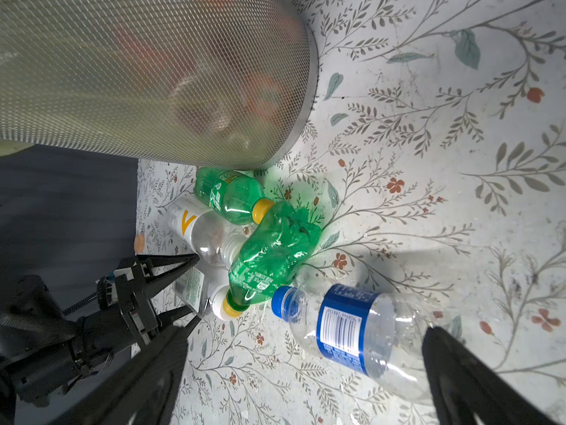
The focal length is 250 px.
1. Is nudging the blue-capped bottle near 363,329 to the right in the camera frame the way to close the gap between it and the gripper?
no
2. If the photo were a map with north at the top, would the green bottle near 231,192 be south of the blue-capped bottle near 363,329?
no
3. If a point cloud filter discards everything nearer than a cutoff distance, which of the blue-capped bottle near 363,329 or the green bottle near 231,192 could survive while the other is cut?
the green bottle
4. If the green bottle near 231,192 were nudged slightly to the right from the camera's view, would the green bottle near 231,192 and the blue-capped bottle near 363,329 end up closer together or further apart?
closer together
